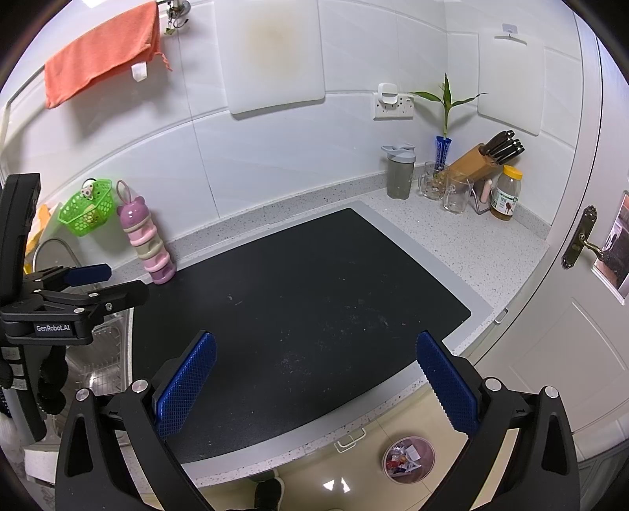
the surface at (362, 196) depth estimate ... 72.9 centimeters
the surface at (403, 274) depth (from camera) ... 47.8 centimeters
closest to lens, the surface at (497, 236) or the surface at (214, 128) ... the surface at (214, 128)
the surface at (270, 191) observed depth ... 60.7 centimeters
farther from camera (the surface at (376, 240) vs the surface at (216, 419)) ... the surface at (376, 240)
